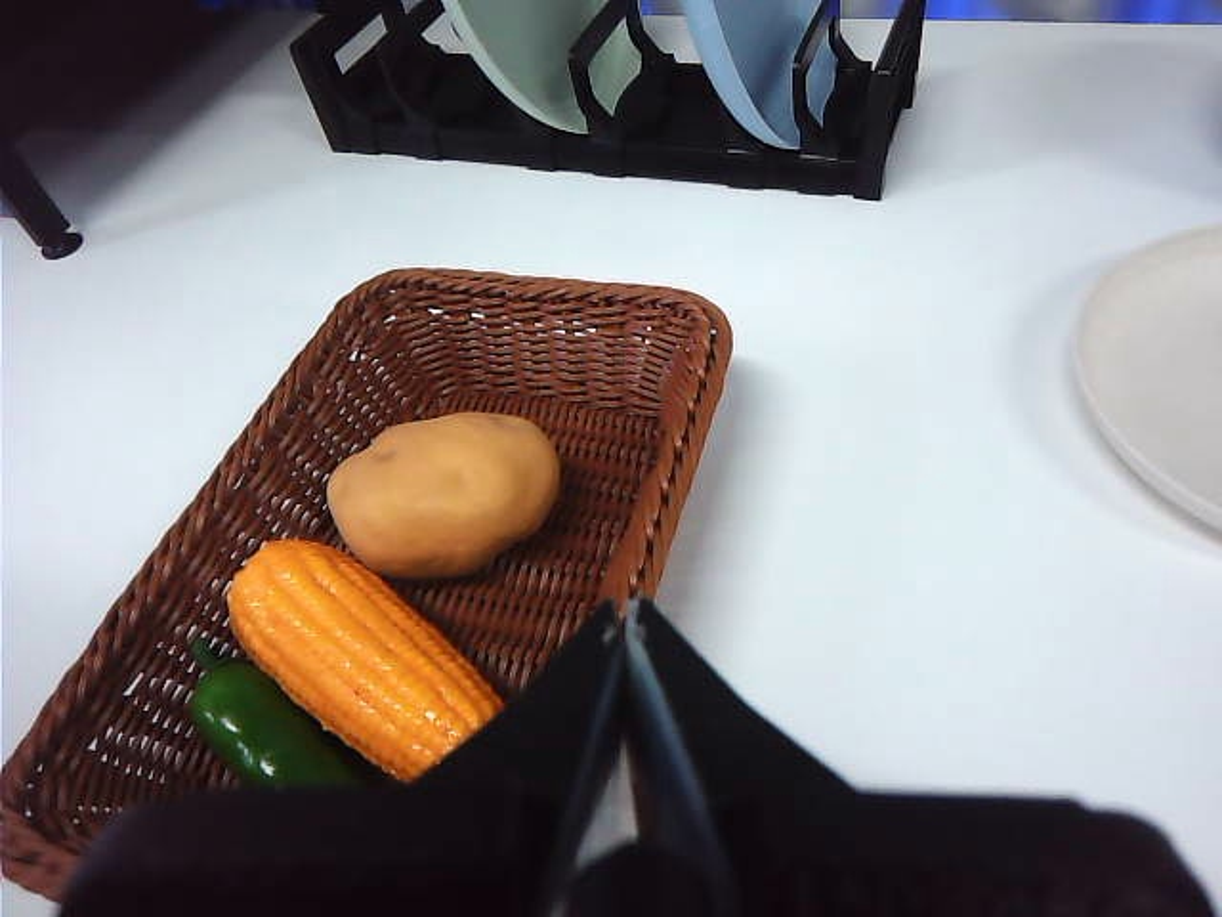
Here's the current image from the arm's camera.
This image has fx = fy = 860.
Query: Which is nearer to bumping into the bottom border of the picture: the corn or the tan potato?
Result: the corn
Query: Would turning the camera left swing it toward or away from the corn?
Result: toward
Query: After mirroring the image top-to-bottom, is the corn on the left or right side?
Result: left
